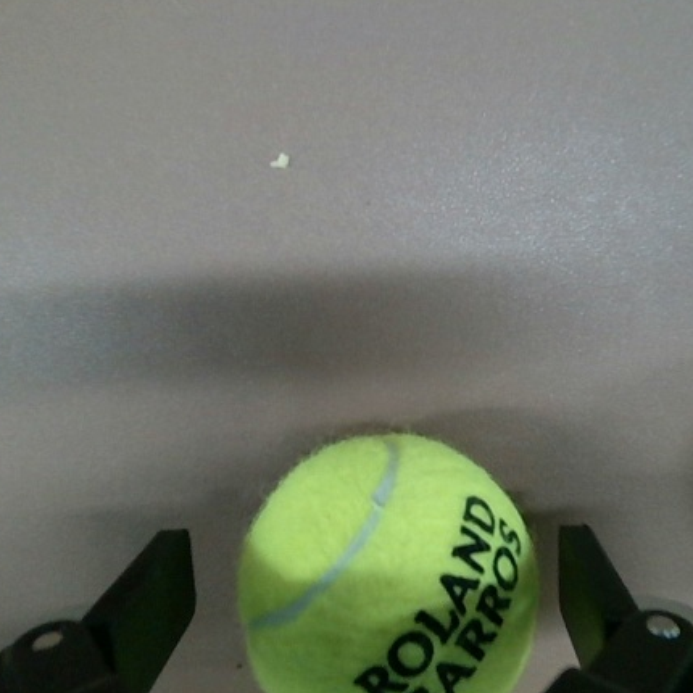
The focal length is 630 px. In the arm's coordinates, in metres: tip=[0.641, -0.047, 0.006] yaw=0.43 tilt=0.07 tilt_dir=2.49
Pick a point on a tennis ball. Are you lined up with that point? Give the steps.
Tennis ball: pixel (387, 571)
Going straight down, the gripper lands at: (376, 542)
Offset right in the picture ≈ 0.006 m
Offset up in the picture ≈ 0.014 m (measured parallel to the ground, though from here the point appears below the landing spot)
Picture right, in the arm's axes = (cos(yaw), sin(yaw)) = (cos(0.43), sin(0.43)) = (0.909, 0.417)
Picture up, in the arm's axes = (-sin(yaw), cos(yaw)) = (-0.417, 0.909)
Move = offset right × picture right + offset up × picture up = 0.006 × (0.909, 0.417) + 0.014 × (-0.417, 0.909) = (0.000, 0.015) m
Target = tip + move = (0.641, -0.047) + (0.000, 0.015) = (0.641, -0.032) m
Distance to move = √(0.000² + 0.015²) = 0.015 m
Lined up (within 0.02 m)? 0.015 < 0.02, so yes
